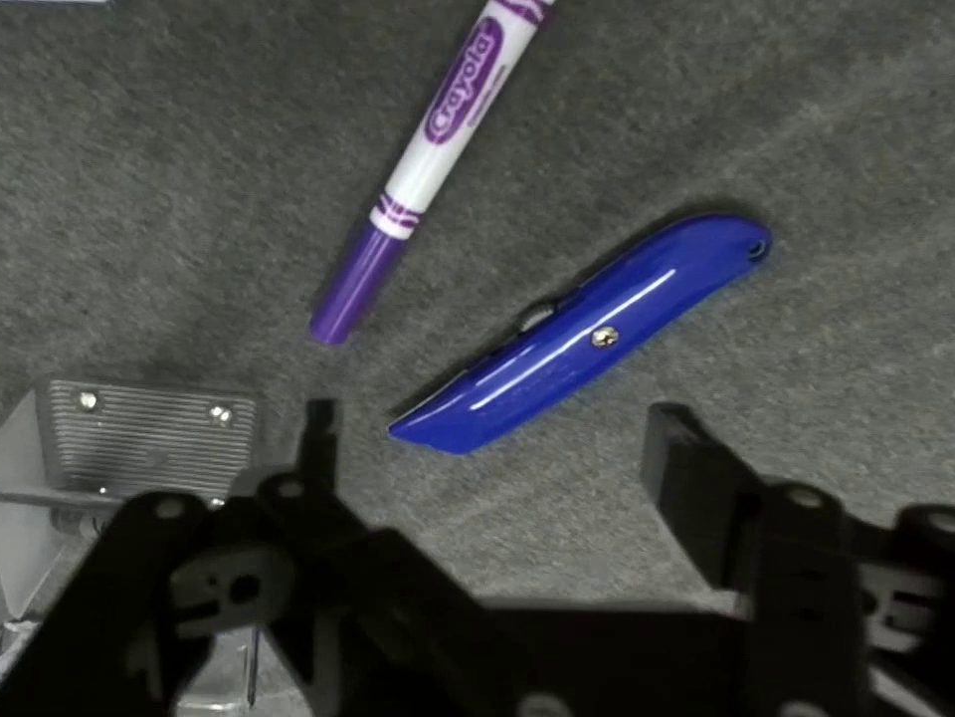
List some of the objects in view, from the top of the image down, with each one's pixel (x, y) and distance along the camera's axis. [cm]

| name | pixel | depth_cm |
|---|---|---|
| purple marker | [503, 30] | 19.9 |
| blue utility knife | [560, 350] | 25.0 |

